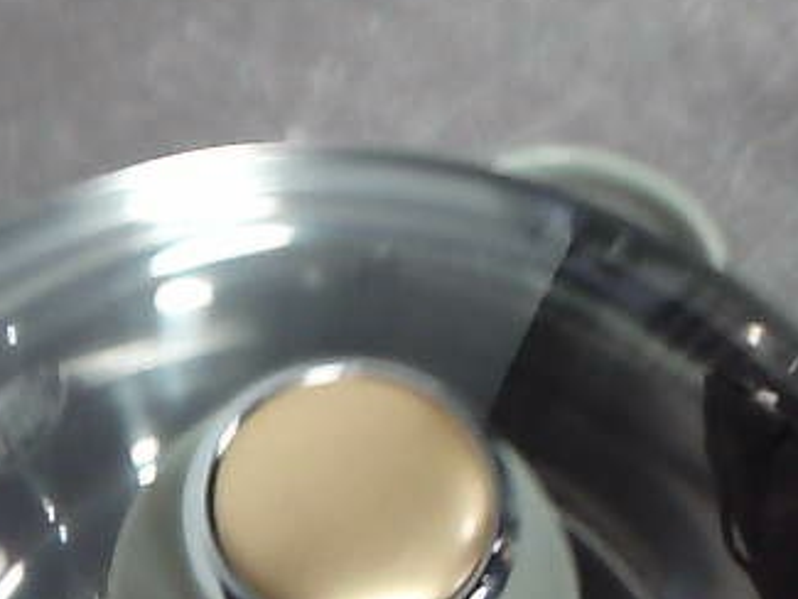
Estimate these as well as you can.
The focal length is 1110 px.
I need to line up with the lid at (99, 325). How far sideways? Measure in millimetres. Reply in plain English. Answer: With respect to the gripper tips, the lateral displacement of the lid at (99, 325) is 55 mm to the left.
how much further forward from the gripper tips to the lid at (99, 325)
Measure in millimetres. Reply in plain English. Answer: The approach depth from the fingertips to the lid at (99, 325) is about 118 mm.
